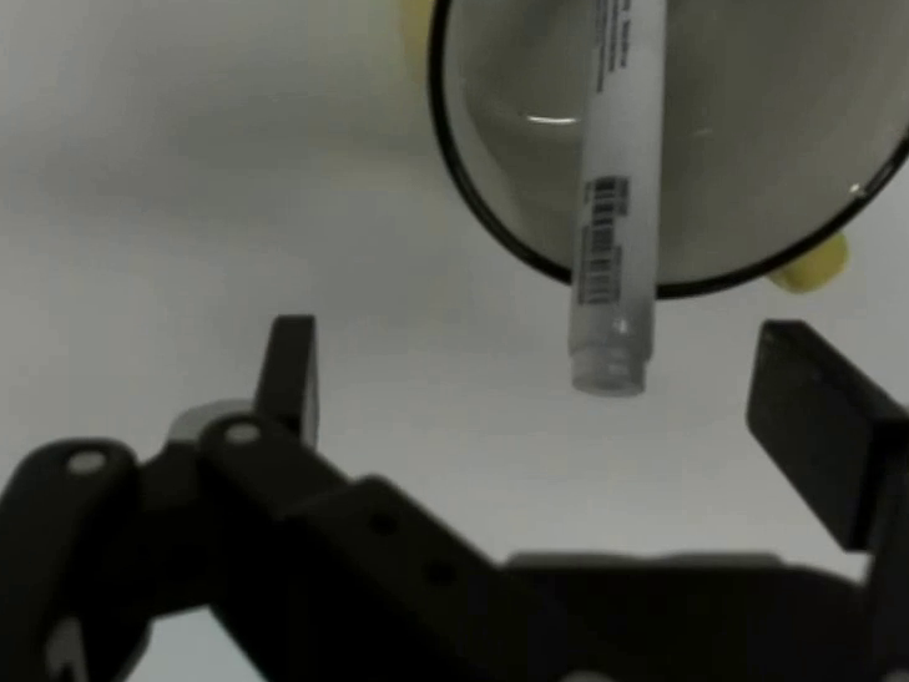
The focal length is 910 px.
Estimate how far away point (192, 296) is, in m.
0.268
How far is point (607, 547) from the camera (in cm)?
32.1
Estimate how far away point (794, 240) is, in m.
0.178
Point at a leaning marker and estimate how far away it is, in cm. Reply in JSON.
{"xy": [625, 110], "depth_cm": 17.6}
